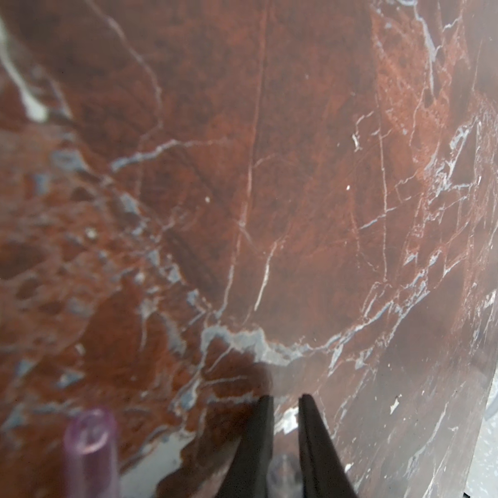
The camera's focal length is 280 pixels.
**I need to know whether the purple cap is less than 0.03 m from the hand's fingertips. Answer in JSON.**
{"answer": false}

